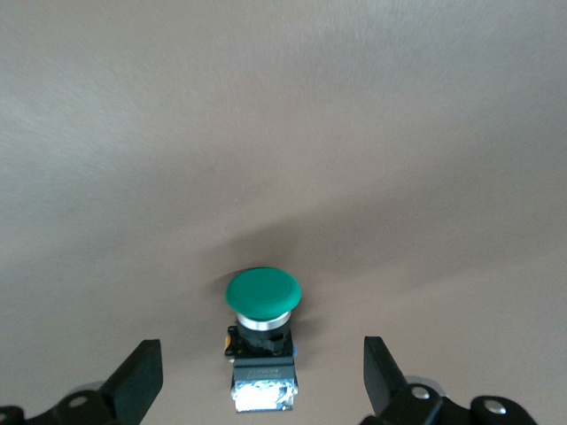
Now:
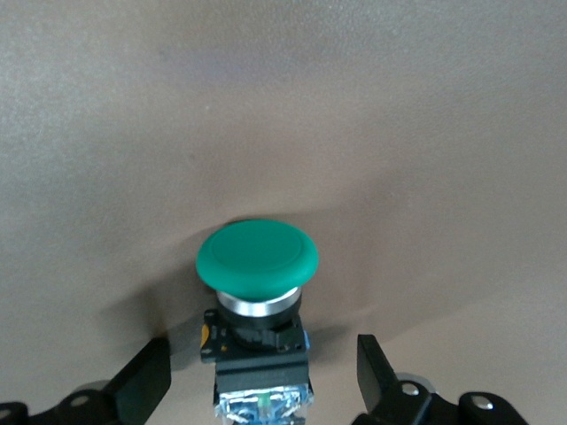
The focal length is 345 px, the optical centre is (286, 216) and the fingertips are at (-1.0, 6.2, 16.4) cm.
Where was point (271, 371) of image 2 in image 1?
[269, 368]
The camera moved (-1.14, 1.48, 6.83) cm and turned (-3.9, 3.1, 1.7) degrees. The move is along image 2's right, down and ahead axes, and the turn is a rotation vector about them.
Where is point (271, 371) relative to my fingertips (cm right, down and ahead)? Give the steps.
Same point in image 1: (269, 368)
Lens distortion: small
Without the rotation = (269, 368) rotated by (3.9, -3.1, -1.7) degrees = (255, 342)
Shift in y = 342 - 371 = -29 px
Pixels from centre = 342 - 216 = 126 px
Depth = (focal length * move down - pixels from centre * move ahead) / shift = (345 * 1.48 - 126 * 6.83) / (-29) = (510.6 - 860.58) / (-29) = -349.98 / (-29) = 12.1 cm
Right of the camera = (x - centre x) * depth / focal length = (271 - 286) * 12.1 / 345 = -0.5 cm
Down from the camera = (y - centre y) * depth / focal length = (371 - 216) * 12.1 / 345 = 5.4 cm
From the fingertips = (right, down, depth) - fingertips = (-0.5, 5.4, 12.1) - (-1.0, 6.2, 16.4) = (0.5, -0.8, -4.3) cm
Between the fingers? maybe
